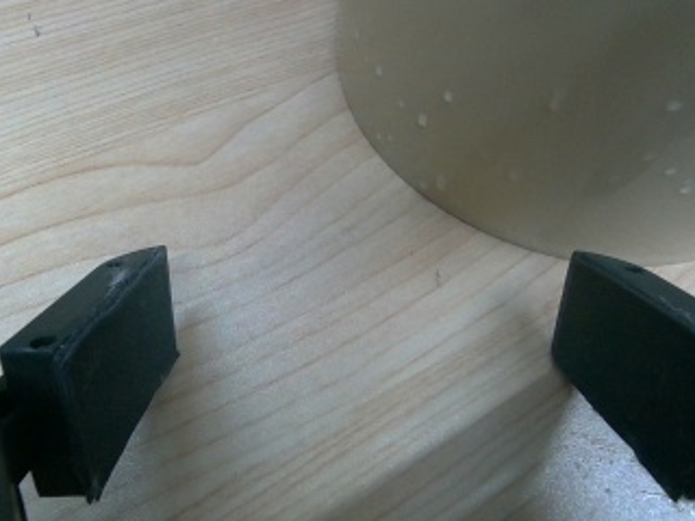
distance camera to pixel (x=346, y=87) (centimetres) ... 12.7
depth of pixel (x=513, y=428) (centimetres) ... 9.5
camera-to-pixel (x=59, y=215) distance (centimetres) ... 11.2
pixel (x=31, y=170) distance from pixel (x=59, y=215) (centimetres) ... 1.8
